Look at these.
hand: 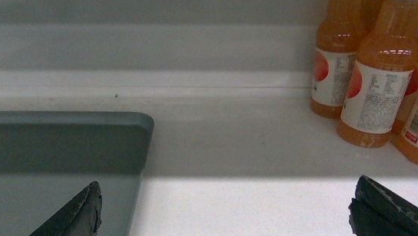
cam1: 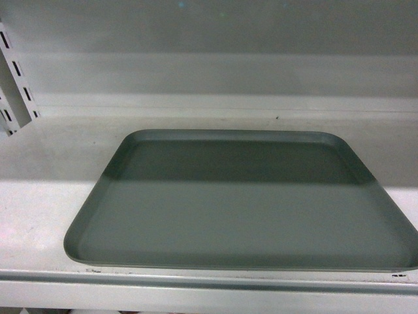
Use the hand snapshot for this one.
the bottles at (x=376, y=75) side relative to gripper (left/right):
right
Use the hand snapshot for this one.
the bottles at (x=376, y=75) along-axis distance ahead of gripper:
25.9 centimeters
